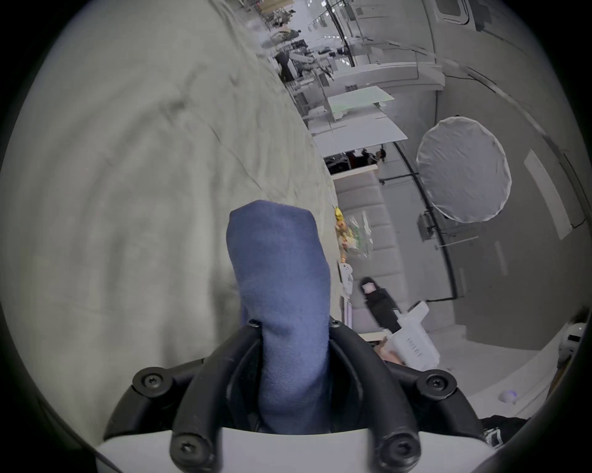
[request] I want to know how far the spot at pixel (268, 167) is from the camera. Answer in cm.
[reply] 33.1
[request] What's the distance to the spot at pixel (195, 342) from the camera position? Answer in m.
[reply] 0.121
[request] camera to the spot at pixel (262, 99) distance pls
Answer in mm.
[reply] 361
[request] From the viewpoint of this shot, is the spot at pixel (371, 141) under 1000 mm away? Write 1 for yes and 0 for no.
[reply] 0
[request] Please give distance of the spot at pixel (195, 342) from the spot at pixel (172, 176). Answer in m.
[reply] 0.154
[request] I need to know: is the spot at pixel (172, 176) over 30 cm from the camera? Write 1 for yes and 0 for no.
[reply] 0
